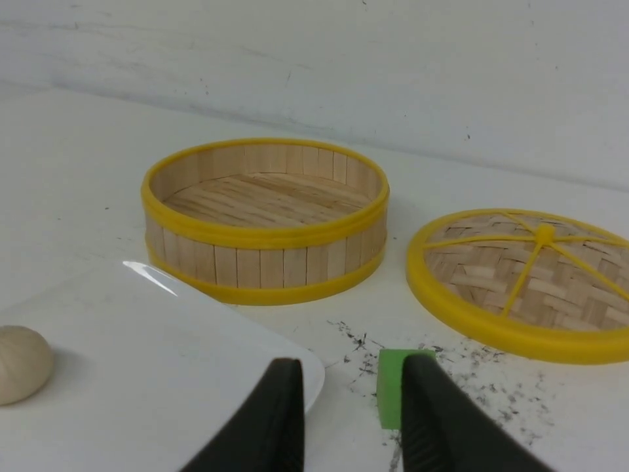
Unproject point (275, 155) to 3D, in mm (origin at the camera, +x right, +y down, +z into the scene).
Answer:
(-41, -86, 632)

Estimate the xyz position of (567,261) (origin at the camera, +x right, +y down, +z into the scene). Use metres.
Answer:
(0.201, 0.021, 0.468)

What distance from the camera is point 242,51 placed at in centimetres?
85.1

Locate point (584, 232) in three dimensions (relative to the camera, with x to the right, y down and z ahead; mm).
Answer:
(239, -3, 523)

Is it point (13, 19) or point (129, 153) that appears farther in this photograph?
point (13, 19)

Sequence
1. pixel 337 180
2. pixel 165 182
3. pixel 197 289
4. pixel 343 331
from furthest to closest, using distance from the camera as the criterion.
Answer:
pixel 337 180 → pixel 165 182 → pixel 197 289 → pixel 343 331

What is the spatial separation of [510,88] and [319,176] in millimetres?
264

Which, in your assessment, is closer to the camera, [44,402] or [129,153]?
[44,402]

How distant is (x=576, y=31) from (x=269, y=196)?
37.9 cm

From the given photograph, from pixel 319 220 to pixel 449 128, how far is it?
0.297 meters

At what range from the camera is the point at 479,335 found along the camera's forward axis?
0.431m

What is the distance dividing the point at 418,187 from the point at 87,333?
1.331 ft

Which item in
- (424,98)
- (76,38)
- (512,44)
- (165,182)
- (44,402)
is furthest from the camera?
(76,38)

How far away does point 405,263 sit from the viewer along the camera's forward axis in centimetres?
53.8

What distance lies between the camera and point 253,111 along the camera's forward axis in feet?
2.904

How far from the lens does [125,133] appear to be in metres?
0.837

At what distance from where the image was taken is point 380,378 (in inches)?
14.37

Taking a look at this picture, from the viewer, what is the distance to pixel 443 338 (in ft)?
1.438

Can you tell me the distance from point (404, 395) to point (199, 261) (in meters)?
0.374

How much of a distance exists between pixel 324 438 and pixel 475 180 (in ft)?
1.460

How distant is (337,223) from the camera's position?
1.507ft

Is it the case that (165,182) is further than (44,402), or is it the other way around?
(165,182)

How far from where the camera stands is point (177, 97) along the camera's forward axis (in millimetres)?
942
